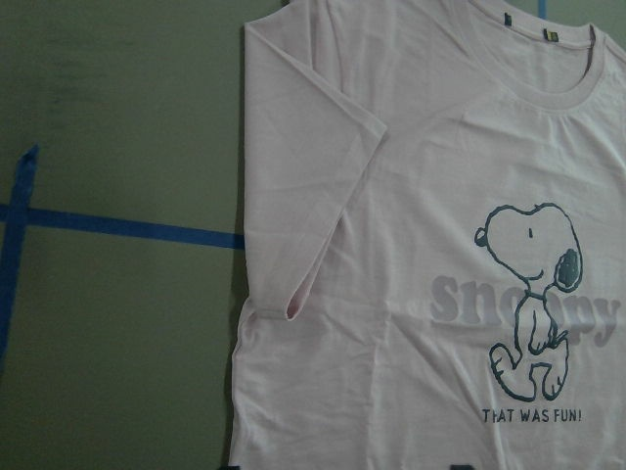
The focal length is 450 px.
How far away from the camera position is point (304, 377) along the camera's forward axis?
306mm

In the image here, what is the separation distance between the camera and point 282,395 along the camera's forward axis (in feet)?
0.982

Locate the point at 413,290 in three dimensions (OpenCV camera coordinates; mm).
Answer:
(76, 40, 345)

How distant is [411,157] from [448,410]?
197 mm

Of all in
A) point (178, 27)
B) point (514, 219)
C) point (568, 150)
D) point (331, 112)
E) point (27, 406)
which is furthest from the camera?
point (568, 150)

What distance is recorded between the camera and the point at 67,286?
262 millimetres

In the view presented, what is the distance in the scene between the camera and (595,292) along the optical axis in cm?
41.7

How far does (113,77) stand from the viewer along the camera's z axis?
0.285 metres

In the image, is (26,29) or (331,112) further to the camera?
(331,112)

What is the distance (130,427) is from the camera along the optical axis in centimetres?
26.6

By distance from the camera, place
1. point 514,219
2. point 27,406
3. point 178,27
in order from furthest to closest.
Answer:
point 514,219 > point 178,27 > point 27,406

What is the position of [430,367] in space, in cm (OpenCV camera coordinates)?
(8.9, 9.8, 34.4)

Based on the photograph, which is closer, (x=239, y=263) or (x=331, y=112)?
(x=239, y=263)

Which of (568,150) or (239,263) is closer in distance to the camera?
(239,263)

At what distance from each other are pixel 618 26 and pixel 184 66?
458mm

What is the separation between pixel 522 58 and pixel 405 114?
148 millimetres

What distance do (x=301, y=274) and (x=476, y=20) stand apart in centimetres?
28.9

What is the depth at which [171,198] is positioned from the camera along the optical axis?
28.9cm

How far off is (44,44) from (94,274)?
5.59 inches

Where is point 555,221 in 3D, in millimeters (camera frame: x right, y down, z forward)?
(217, -14, 409)

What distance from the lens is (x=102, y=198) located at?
0.900 feet

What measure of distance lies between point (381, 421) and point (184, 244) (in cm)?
18.5

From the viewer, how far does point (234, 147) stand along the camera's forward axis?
308mm
